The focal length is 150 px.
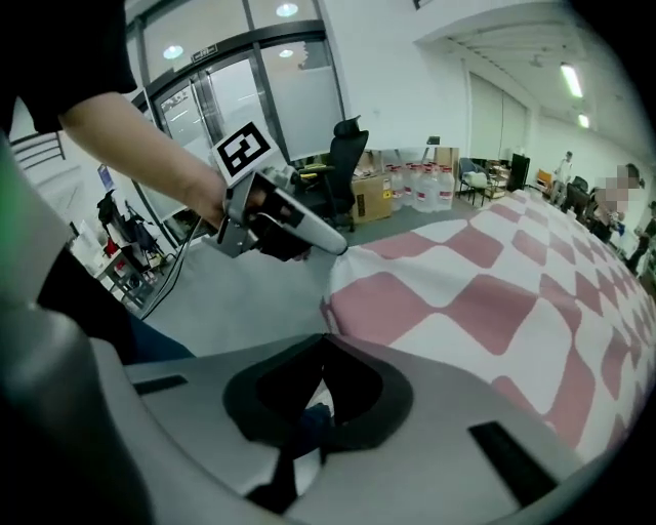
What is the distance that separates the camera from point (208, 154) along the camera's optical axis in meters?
1.551

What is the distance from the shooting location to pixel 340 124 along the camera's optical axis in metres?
1.076

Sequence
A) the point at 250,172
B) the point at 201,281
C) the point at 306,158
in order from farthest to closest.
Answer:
the point at 306,158, the point at 201,281, the point at 250,172

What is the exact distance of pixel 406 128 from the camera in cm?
165.2

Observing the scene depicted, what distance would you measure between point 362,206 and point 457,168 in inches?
88.92

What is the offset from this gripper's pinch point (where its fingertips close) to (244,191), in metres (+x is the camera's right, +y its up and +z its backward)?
(-0.080, 0.123, -0.037)

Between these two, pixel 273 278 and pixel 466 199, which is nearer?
pixel 273 278

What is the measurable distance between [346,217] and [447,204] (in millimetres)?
1274

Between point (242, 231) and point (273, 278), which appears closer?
point (242, 231)

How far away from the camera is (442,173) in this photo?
139.5 cm

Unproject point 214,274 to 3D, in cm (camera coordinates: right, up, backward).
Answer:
(-123.9, -17.8, -148.1)

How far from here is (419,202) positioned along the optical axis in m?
1.619

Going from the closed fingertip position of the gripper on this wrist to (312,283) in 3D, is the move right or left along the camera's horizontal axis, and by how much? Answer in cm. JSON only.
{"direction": "left", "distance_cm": 10.8}

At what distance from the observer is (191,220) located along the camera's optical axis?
2054 mm

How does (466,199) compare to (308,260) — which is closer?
(308,260)

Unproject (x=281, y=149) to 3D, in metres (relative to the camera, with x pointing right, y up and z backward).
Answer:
(-0.616, 1.464, -1.782)

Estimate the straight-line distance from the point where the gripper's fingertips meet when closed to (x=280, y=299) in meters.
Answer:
1.074

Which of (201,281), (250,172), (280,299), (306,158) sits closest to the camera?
(250,172)

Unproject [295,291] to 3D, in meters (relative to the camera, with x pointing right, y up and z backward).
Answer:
(-0.235, -0.250, -1.124)

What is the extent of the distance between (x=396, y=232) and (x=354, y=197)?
0.584 meters

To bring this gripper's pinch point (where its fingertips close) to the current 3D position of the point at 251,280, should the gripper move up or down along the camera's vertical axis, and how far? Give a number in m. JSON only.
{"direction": "down", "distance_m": 0.147}

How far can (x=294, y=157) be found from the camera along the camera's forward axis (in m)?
1.928

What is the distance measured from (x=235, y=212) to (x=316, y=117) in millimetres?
2368

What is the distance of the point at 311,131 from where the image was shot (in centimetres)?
175.6

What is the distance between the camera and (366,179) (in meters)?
1.397

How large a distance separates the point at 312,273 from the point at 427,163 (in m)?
1.949

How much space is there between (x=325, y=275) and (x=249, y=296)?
2.130ft
